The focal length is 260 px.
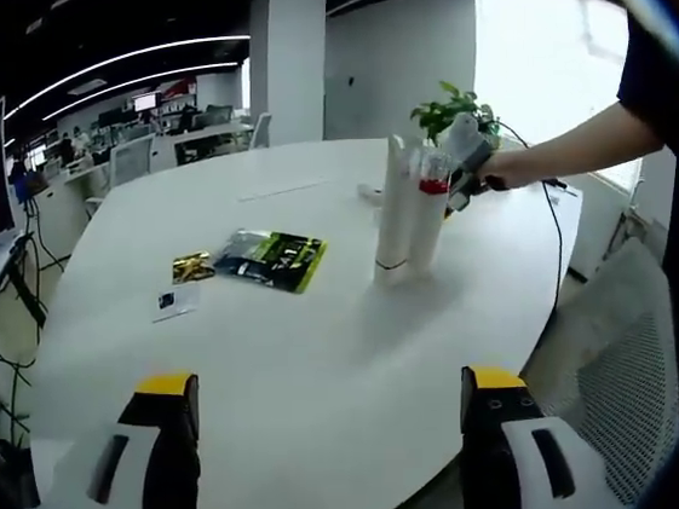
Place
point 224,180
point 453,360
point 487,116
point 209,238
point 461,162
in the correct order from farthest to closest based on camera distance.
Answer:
1. point 487,116
2. point 224,180
3. point 209,238
4. point 461,162
5. point 453,360

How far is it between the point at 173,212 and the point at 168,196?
0.457 ft

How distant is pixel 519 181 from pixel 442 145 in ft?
0.445

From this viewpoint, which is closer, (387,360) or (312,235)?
(387,360)

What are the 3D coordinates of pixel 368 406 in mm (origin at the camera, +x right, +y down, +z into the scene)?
(25, 128, 187)

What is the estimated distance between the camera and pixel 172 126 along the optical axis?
285.7cm

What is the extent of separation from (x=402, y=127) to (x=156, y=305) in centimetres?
311.4

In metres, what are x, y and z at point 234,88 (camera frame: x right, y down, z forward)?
(-2.264, -3.633, 4.392)

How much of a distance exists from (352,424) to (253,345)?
124 mm

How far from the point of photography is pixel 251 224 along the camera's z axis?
1.451 ft

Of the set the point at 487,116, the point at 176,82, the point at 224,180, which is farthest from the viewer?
the point at 176,82

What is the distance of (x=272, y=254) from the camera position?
0.363 m

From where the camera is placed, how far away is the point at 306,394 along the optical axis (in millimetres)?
195

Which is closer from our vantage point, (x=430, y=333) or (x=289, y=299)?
(x=430, y=333)

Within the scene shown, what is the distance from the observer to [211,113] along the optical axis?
3.008 metres

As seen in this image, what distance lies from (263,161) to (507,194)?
0.851 metres

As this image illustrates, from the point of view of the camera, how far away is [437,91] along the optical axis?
220.0 centimetres

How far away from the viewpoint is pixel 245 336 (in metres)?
0.242

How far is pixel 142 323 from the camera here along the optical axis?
0.235 meters

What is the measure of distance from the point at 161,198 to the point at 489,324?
76.9 centimetres

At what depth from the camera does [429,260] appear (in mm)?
325

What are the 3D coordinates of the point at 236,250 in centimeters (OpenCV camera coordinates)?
(-15.5, -0.6, 36.6)

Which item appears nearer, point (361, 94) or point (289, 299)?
point (289, 299)
